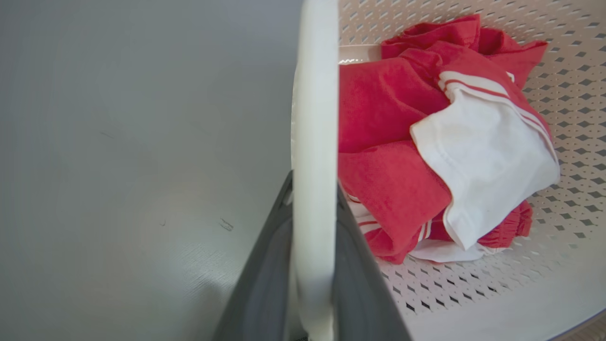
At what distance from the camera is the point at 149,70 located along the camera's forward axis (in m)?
0.266

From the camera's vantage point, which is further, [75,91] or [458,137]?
[75,91]

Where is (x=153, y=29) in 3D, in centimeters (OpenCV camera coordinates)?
(-17.6, -15.9, 26.6)

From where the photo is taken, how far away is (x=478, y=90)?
0.493 ft

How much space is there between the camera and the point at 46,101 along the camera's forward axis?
0.280 metres

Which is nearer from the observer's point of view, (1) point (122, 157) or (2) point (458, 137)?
(2) point (458, 137)

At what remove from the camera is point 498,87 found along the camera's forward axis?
0.153m

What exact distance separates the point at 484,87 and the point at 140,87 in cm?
33.6

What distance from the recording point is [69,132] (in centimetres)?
28.9

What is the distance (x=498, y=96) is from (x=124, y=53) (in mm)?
379

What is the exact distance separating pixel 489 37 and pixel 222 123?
267 mm

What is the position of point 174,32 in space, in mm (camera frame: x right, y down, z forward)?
(-150, -154, 267)

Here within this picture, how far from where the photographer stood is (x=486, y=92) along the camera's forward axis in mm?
150

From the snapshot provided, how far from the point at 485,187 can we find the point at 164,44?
348 millimetres

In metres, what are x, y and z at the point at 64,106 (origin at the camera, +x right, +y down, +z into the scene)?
(-0.309, -0.073, 0.286)

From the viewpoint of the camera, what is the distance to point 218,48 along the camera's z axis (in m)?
0.260

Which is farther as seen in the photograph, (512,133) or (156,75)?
(156,75)

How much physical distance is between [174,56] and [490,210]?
1.119 ft

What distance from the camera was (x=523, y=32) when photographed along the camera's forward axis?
19.5 centimetres

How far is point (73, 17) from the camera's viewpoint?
0.281m

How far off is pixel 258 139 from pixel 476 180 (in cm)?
20.5
